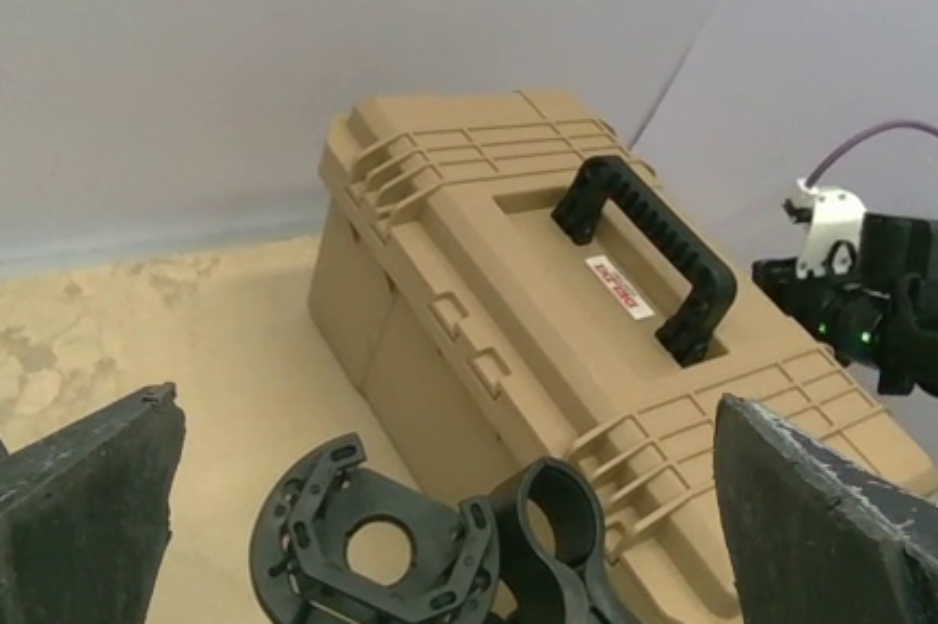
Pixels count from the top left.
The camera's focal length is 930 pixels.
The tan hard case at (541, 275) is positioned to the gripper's right.
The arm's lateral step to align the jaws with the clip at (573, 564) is 41 millimetres right.
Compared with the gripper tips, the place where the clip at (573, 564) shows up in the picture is lower.
